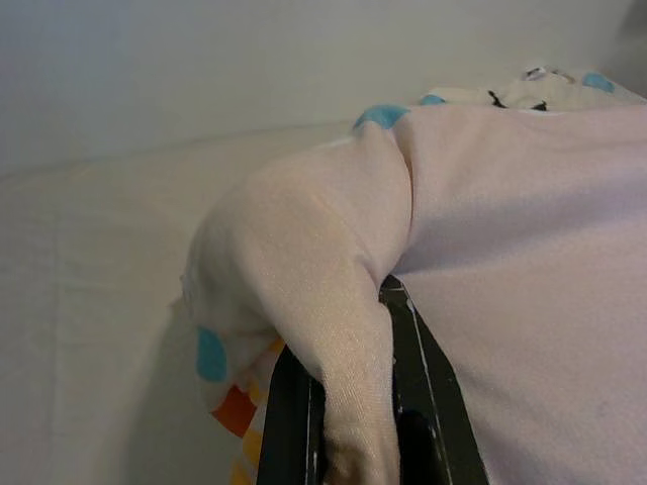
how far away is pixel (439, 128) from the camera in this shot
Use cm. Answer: Somewhere near 13.0 centimeters.
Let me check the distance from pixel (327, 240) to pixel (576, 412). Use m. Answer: Around 0.061 meters.
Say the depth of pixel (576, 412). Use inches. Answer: It's 3.3 inches away.
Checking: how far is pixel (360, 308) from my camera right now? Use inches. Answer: 2.9 inches from the camera.
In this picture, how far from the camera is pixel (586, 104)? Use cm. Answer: I'd estimate 106.2 centimeters.
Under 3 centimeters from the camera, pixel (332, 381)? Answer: no
